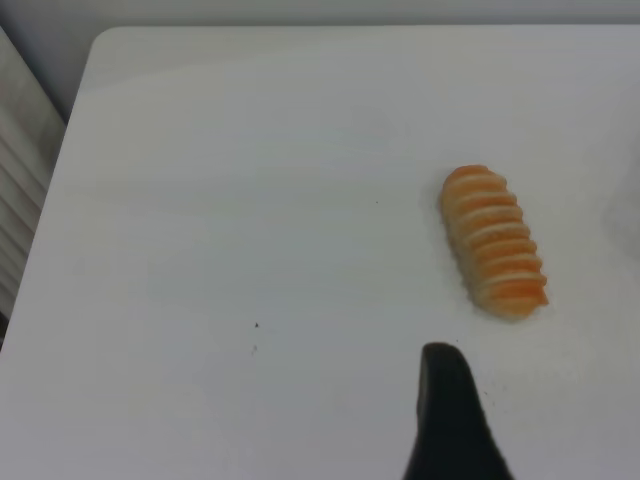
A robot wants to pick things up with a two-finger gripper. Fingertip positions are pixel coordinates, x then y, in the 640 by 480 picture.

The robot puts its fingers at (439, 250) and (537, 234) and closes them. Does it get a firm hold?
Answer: Yes

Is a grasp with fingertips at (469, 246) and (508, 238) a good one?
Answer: No

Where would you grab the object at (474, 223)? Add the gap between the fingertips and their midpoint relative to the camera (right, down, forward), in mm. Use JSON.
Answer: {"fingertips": [[444, 253], [534, 236]], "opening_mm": 81, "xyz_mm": [142, -2, 536]}

